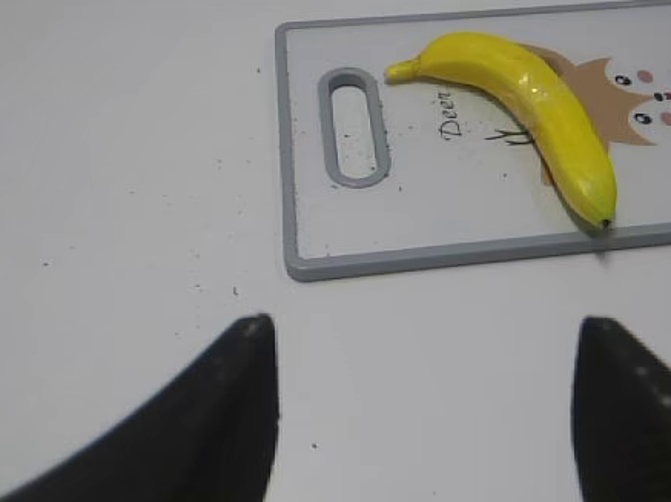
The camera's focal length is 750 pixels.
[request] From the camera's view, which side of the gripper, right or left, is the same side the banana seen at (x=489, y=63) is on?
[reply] Right
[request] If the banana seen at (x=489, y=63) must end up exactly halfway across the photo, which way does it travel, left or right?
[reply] Left
